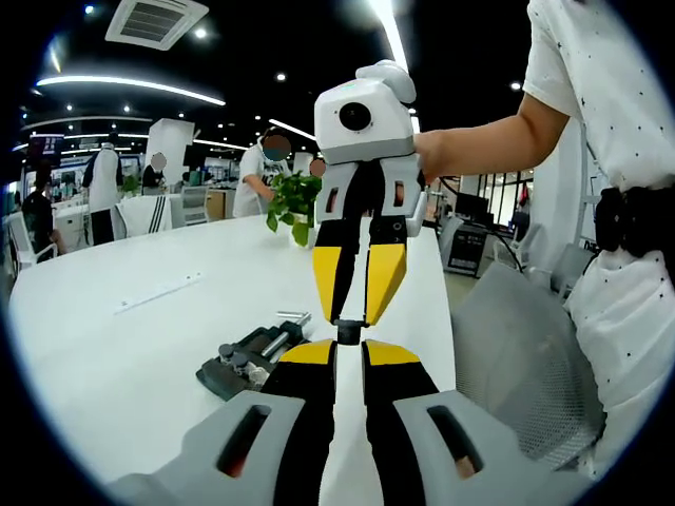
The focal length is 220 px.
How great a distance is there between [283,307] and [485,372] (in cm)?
39.3

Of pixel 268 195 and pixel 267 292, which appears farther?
pixel 268 195

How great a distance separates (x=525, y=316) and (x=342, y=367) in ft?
0.965

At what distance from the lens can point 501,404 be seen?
0.573ft

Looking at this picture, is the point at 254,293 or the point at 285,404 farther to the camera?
the point at 254,293

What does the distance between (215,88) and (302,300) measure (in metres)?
3.833

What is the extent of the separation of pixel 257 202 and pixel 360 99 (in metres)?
1.549

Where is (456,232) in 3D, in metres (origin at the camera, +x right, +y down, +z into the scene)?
(1.529, -0.192, 2.759)

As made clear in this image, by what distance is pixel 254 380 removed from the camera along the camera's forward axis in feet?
0.633

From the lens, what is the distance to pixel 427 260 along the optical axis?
2.903ft

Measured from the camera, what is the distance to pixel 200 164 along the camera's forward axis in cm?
278.8

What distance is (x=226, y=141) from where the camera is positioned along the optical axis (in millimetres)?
4493

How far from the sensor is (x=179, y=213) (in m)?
0.946

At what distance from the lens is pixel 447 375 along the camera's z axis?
11.08 inches

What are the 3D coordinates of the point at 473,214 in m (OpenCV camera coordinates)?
(1.922, -0.476, 2.895)

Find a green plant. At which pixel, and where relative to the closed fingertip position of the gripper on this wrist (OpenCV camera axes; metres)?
(292,200), offset (-0.184, -0.220, 0.648)

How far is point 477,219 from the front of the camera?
2.849 meters

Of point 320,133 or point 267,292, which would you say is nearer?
point 320,133
